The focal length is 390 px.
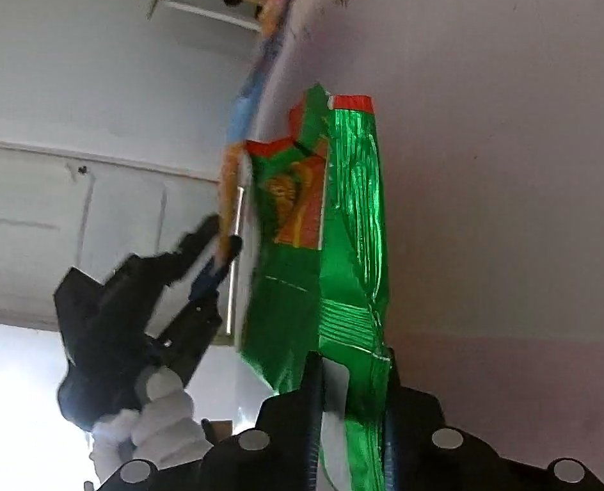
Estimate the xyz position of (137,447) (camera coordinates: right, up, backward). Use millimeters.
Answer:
(-118, -136, -230)

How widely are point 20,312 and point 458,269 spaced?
6.534 feet

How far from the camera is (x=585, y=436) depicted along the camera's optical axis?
7.7 centimetres

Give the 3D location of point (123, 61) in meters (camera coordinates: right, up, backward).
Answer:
(-0.897, 0.897, -1.642)

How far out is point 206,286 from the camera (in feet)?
0.985

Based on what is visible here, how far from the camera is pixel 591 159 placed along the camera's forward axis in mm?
91

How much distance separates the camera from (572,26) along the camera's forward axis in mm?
98

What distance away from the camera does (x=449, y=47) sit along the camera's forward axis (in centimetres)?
15.7

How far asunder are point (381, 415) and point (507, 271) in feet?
0.203

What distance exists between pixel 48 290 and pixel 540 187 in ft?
6.487

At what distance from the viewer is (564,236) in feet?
0.319

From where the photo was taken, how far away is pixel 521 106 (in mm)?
118

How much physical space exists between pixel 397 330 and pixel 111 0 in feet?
7.240

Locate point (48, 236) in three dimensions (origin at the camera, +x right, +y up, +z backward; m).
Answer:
(-1.217, 0.059, -1.594)

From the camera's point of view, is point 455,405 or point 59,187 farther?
point 59,187

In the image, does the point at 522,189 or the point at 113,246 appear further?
the point at 113,246

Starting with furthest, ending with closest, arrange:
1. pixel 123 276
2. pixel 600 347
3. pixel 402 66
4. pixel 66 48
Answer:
pixel 66 48 → pixel 123 276 → pixel 402 66 → pixel 600 347

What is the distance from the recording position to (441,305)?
0.457 feet

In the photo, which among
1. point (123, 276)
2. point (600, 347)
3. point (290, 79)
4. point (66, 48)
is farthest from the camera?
point (66, 48)

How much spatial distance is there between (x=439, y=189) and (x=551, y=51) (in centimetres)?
7.2

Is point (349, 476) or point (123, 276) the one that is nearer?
point (349, 476)

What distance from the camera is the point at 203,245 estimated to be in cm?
28.5

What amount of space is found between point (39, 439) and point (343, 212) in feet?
6.548
